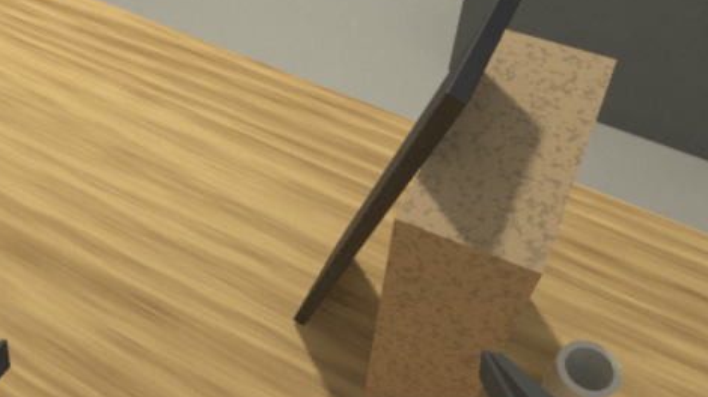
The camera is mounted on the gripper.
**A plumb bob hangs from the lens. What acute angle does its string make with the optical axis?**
~40 deg

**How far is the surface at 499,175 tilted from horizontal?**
~0 deg

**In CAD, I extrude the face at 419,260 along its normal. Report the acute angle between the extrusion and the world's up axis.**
~90 deg

